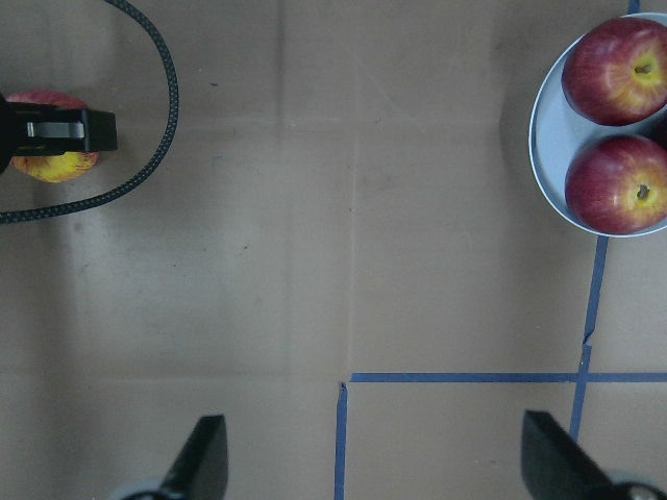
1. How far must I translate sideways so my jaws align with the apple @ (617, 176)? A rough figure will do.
Approximately 20 cm right.
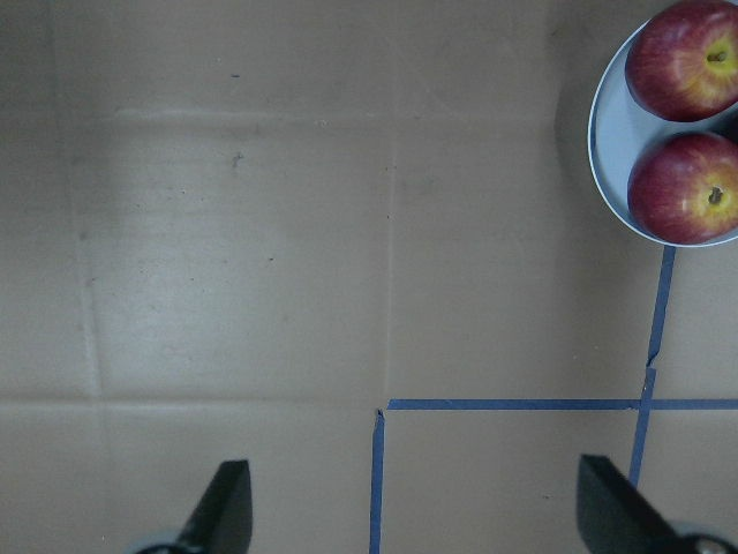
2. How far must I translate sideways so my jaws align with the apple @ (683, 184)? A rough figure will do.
Approximately 20 cm right.
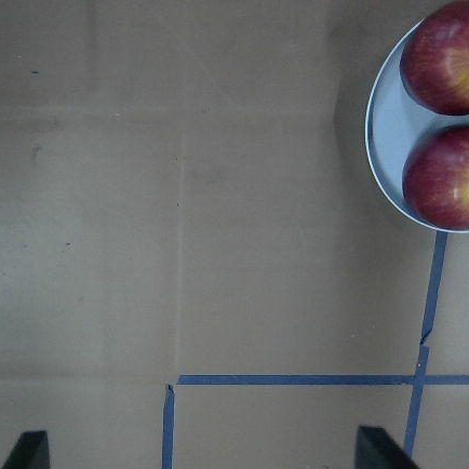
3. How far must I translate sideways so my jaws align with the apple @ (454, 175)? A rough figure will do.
Approximately 20 cm right.
